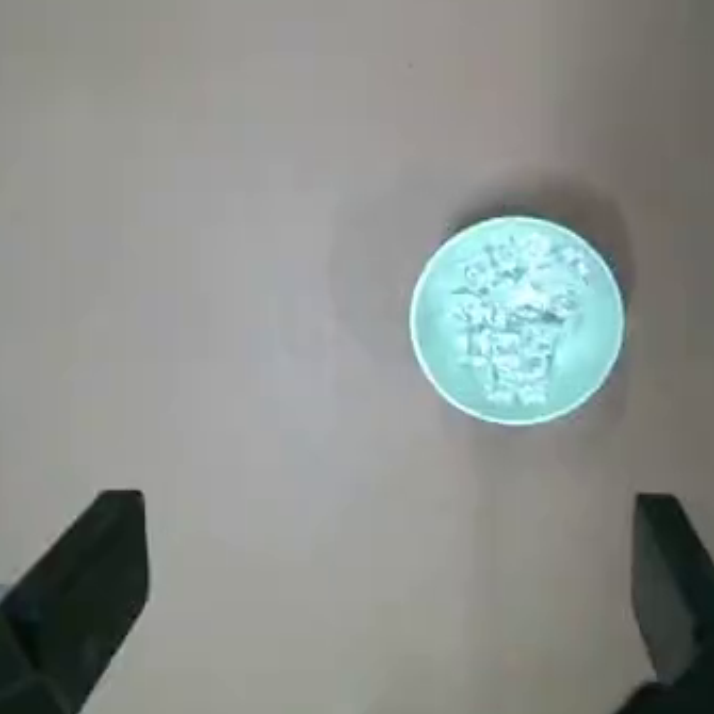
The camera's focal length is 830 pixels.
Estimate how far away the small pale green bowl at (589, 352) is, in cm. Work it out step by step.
Real size: about 14.1 cm
Opposite edges: (410, 320), (623, 320)
Size in pixels = 623 - 410 = 213 px
Distance from the camera = focal length * real size / size in pixels = 830 * 14.1 / 213 = 54.9 cm
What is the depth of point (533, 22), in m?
0.567
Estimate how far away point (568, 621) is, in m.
0.600
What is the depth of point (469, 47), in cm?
57.1
